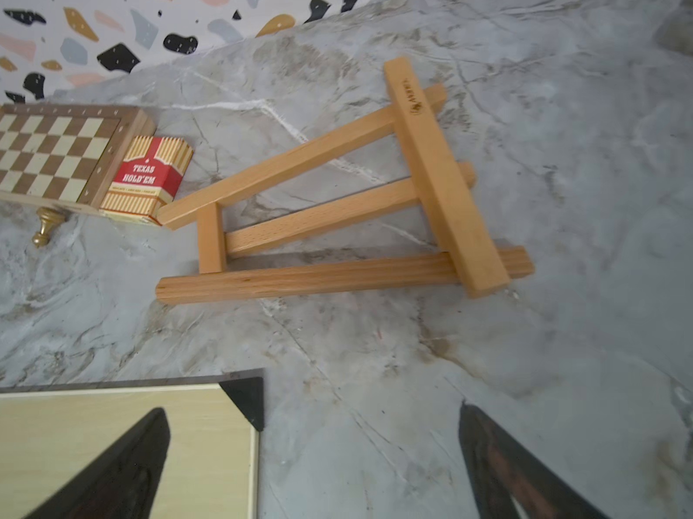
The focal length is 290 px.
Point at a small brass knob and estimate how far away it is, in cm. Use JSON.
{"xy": [51, 218], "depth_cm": 31.9}
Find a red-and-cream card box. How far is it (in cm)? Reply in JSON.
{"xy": [156, 160], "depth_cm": 30.9}
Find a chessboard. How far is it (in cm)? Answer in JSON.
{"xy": [46, 156], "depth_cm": 33.5}
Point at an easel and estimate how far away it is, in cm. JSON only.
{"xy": [441, 179], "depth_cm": 20.0}
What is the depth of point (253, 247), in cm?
25.5
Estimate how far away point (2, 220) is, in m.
0.359
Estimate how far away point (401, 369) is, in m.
0.209
